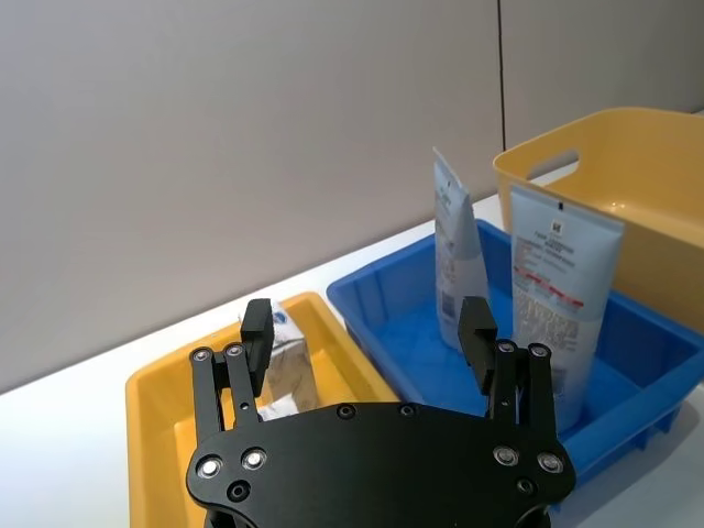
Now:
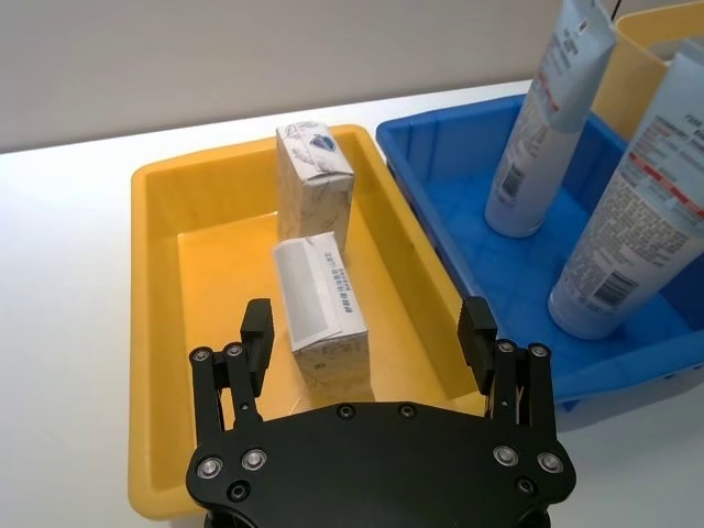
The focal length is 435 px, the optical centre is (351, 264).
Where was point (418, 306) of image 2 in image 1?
hidden
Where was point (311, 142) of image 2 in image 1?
hidden
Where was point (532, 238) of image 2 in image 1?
hidden
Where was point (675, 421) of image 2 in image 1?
[666, 493]
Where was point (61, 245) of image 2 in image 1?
[66, 464]
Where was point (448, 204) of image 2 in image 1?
[408, 335]
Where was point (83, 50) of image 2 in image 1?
[77, 287]
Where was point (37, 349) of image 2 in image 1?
out of view
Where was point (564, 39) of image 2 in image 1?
[442, 193]
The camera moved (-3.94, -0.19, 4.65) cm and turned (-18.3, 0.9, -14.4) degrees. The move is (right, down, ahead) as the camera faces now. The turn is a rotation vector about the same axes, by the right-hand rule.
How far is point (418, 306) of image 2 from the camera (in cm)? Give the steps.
Same point in image 1: hidden, so can't triangulate
Depth ≈ 29.2 cm
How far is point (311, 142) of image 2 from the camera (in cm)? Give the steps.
Same point in image 1: hidden, so can't triangulate
Depth ≈ 28.0 cm
